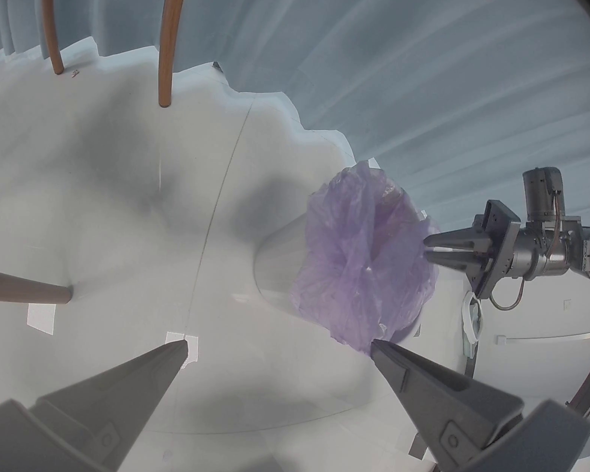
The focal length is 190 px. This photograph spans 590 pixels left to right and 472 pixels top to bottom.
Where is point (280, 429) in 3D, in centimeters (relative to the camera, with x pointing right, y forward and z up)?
(-2.3, 31.8, -43.8)

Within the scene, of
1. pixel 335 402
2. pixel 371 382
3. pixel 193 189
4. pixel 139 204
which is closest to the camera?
pixel 139 204

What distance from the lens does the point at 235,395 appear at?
292 millimetres

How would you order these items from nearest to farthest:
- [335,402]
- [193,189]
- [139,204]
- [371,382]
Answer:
[139,204], [193,189], [335,402], [371,382]

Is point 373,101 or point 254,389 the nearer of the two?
point 254,389

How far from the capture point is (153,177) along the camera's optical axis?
0.966 feet

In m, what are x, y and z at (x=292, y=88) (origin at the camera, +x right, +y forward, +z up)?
(0.001, 0.461, 0.403)

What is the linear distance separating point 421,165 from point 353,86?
0.363m

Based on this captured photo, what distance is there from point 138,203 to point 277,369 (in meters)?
0.421

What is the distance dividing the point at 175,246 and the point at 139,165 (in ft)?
0.549

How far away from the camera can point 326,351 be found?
43.2 centimetres

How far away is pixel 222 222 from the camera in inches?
14.13

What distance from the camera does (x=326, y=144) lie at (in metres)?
0.590

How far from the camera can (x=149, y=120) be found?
30.2 cm

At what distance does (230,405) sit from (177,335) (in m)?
0.179

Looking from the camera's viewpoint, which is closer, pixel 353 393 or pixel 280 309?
pixel 280 309

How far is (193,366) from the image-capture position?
26.7 cm

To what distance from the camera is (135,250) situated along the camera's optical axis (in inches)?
10.09

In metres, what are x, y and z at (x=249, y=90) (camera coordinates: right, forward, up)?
(-0.103, 0.407, 0.359)

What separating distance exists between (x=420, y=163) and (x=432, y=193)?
0.177 metres

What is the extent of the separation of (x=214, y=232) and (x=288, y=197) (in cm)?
19.8

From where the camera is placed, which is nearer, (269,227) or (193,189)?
(193,189)

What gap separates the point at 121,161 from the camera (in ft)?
0.855
